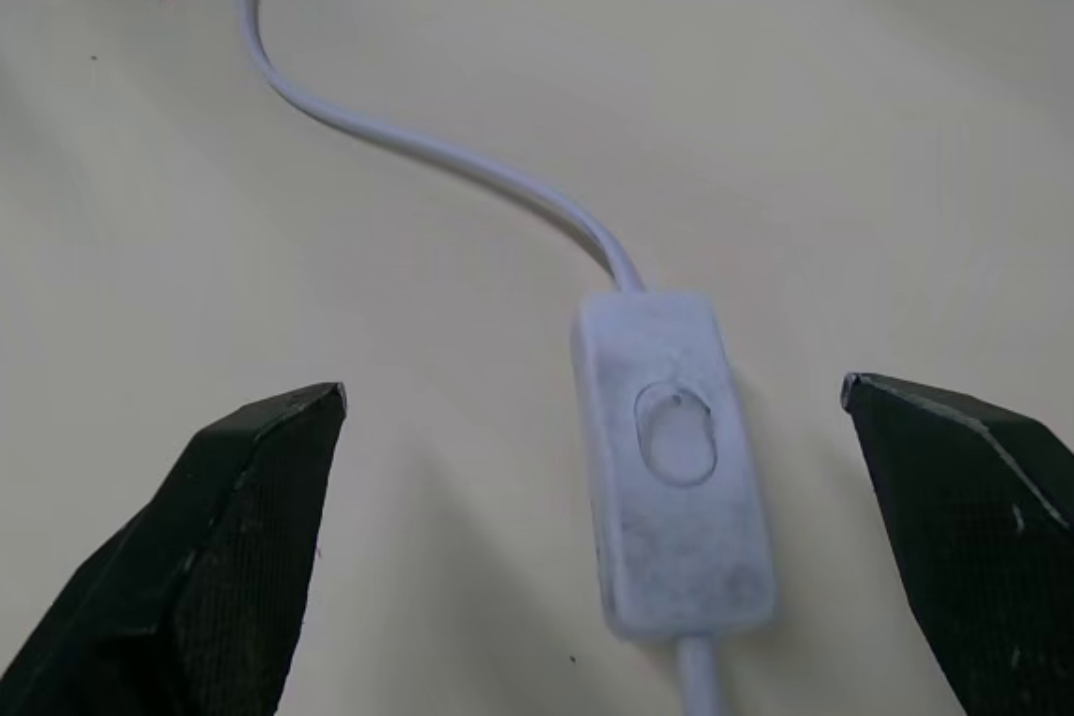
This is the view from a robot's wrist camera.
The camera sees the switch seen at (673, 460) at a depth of 113 millimetres.
